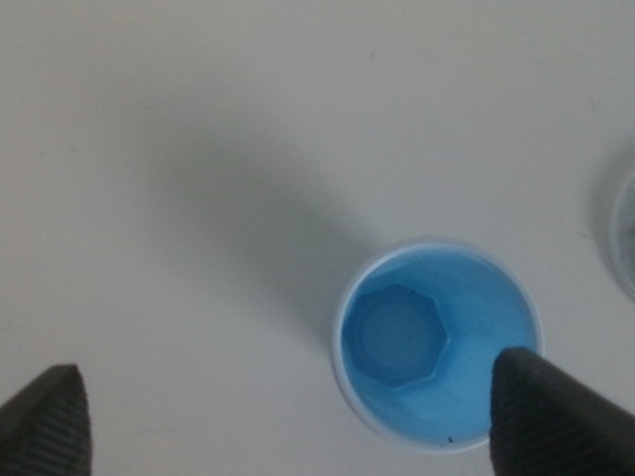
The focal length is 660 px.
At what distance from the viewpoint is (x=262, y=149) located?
30.7 centimetres

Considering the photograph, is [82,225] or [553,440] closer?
[553,440]

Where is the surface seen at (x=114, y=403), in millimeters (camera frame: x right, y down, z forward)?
(-89, 73, 285)

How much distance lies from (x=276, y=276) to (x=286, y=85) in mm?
91

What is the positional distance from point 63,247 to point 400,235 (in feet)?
0.50

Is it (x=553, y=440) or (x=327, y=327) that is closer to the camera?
(x=553, y=440)

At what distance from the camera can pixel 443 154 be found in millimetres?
310

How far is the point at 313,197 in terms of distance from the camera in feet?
1.00

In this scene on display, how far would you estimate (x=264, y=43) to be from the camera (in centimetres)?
31.5

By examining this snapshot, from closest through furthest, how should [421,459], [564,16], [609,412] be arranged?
[609,412] < [421,459] < [564,16]

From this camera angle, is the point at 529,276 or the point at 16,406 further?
the point at 529,276

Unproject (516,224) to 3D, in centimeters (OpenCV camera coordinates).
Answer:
(9.0, -0.6, 30.7)

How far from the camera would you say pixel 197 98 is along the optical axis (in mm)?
309

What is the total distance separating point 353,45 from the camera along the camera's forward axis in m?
0.32

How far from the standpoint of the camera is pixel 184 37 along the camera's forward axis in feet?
1.03

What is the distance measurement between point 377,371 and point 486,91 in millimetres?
140

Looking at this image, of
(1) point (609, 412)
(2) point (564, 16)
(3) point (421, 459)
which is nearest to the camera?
(1) point (609, 412)

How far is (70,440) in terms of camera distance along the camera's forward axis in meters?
0.10

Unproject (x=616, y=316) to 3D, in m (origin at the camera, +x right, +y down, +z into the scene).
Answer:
(0.133, 0.035, 0.303)

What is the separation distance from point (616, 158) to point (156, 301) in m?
0.22

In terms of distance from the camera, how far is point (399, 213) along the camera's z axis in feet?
1.00

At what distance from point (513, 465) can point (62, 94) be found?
0.27 metres

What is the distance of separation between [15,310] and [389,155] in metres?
0.18
